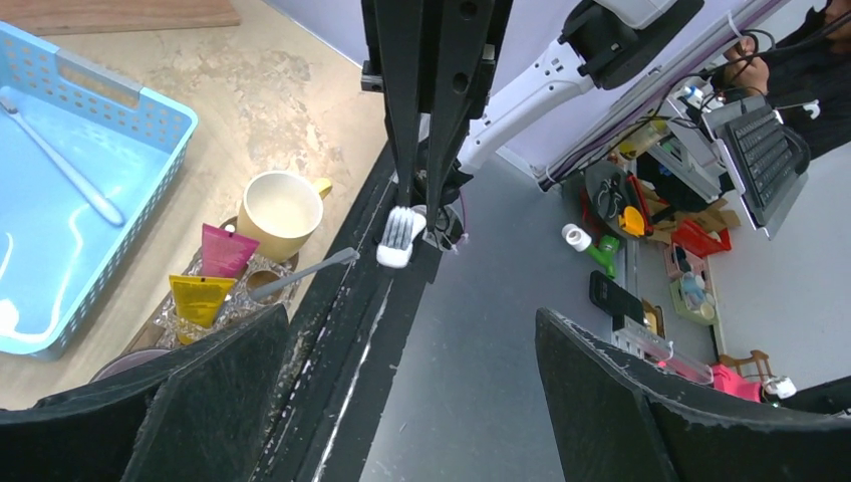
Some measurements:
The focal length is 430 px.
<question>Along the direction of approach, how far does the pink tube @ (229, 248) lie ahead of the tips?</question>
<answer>16.2 centimeters</answer>
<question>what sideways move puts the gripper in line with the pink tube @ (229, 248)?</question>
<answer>16.5 centimeters to the left</answer>
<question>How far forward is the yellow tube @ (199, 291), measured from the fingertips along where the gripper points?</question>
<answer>11.9 centimeters</answer>
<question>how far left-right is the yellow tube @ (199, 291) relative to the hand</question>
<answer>17.7 centimeters to the left</answer>
